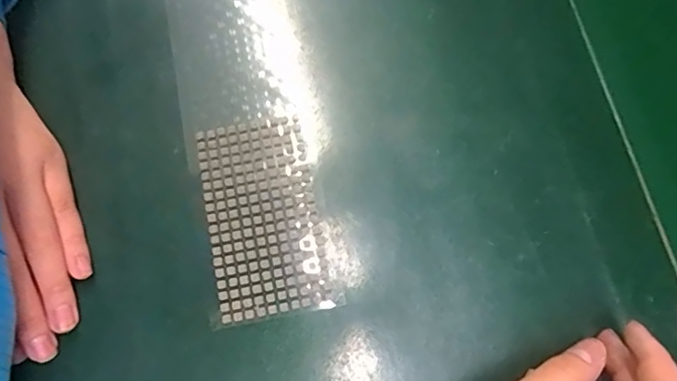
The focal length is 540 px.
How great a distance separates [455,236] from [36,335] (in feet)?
0.716

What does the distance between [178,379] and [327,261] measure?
0.310 feet

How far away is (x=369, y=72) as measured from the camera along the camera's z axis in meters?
0.308

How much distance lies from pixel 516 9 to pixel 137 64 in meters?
0.222

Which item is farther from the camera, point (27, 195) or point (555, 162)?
point (555, 162)

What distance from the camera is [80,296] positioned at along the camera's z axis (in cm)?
27.8

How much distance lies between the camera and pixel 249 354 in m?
0.273

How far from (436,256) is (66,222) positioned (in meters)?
0.193

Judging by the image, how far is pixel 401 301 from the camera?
279 mm

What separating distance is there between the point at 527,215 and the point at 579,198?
30 millimetres

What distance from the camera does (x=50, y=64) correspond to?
0.310m

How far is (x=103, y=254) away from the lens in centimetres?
28.2

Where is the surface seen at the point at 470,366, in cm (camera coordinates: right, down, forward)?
(6.7, 8.9, 27.2)

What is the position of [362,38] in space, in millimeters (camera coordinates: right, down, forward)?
(14, -89, 315)

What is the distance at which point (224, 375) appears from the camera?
0.270 meters

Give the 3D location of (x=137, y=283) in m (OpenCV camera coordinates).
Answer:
(-0.104, 0.048, 0.277)

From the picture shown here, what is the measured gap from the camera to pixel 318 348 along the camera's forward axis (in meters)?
0.274

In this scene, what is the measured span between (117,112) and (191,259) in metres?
0.097

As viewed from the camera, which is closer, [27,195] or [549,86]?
[27,195]

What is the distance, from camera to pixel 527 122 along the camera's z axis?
0.296 meters
